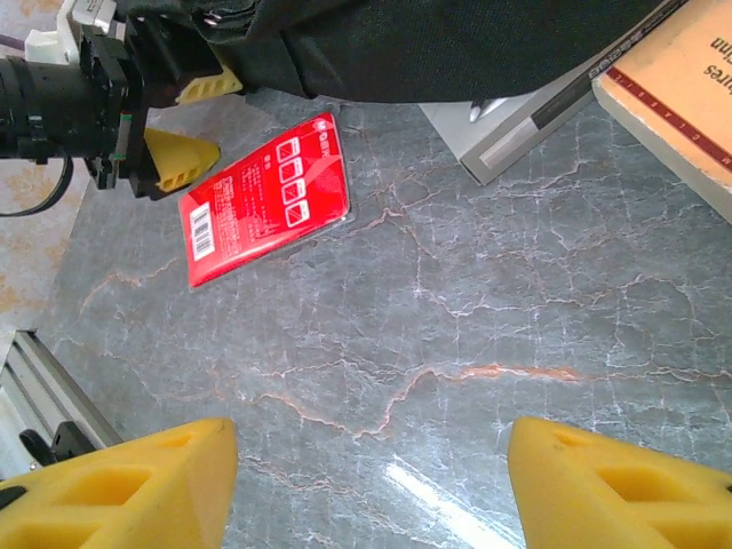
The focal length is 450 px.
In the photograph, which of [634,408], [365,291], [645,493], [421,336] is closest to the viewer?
[645,493]

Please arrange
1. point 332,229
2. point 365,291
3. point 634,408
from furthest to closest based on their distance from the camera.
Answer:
point 332,229, point 365,291, point 634,408

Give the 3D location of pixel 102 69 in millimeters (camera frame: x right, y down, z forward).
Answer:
(-159, -120, 263)

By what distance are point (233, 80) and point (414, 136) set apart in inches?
5.60

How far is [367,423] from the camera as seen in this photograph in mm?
244

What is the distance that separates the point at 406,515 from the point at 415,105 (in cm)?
22.6

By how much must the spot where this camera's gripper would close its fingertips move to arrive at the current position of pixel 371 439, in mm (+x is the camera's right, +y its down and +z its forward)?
(0, 56, 147)

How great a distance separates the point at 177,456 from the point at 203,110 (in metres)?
0.401

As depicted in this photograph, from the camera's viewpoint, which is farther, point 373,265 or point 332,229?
point 332,229

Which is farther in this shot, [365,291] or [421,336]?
[365,291]

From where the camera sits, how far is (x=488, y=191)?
0.230m

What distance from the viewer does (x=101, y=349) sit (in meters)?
0.432

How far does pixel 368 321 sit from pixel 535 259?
0.098 metres

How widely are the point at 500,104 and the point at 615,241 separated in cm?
7.8

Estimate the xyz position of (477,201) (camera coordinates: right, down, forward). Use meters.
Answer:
(0.055, -0.036, 0.232)

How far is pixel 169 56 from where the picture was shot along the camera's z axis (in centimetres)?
27.7

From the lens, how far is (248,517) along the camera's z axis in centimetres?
28.0

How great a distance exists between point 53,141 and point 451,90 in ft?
0.768

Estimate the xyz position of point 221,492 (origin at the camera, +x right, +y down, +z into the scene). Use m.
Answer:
(-0.029, 0.043, 0.086)

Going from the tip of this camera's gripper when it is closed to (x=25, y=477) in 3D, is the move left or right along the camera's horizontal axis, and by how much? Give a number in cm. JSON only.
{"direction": "left", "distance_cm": 5.3}

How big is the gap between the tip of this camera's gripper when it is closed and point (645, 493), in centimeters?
4.9

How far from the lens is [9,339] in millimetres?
566

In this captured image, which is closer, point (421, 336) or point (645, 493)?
point (645, 493)

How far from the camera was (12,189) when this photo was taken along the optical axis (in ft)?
1.729

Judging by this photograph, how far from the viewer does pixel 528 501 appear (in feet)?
0.275

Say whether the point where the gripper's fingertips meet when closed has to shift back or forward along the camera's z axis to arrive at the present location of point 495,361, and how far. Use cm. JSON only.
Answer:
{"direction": "forward", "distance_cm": 11.7}

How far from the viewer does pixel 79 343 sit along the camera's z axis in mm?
462
